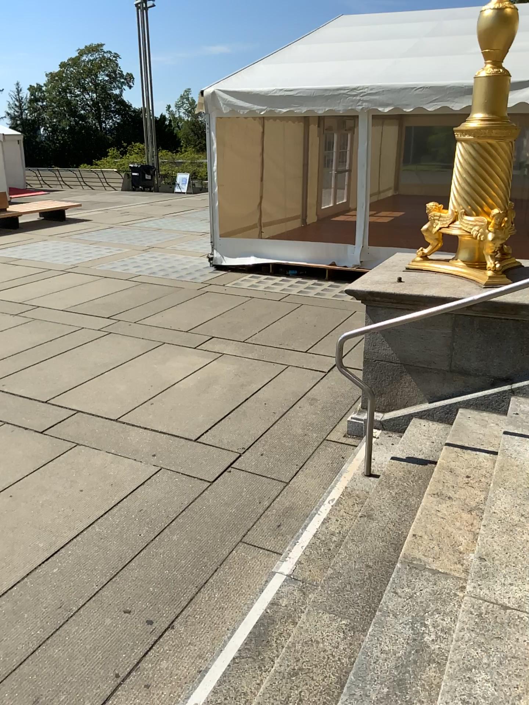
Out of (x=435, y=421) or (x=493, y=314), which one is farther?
(x=435, y=421)

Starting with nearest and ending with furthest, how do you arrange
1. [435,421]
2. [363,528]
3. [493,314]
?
1. [363,528]
2. [493,314]
3. [435,421]

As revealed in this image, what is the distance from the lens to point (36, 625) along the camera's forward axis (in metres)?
2.68

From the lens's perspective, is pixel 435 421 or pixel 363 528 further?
pixel 435 421

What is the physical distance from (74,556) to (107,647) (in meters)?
0.67

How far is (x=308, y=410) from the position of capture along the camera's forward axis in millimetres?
4742

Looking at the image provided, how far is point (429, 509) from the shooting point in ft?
9.48

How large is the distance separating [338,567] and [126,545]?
1202mm

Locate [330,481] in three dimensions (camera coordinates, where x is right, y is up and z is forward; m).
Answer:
(0.43, -0.88, 3.74)

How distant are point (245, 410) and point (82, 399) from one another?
53.8 inches

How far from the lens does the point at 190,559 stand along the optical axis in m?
3.10

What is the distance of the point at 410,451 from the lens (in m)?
3.69

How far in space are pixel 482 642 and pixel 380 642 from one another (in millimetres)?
347

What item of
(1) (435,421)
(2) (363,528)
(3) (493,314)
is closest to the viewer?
(2) (363,528)

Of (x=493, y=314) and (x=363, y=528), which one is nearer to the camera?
(x=363, y=528)

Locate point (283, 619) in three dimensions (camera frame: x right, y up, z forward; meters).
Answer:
(0.09, -1.18, 2.52)

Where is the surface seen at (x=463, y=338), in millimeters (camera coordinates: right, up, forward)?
(1317, 40, 3867)

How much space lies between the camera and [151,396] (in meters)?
4.91

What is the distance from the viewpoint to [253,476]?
12.7 feet

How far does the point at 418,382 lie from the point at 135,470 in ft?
6.69

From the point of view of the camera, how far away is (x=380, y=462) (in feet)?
12.2

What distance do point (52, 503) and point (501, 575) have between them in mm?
2566

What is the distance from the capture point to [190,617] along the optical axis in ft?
8.91
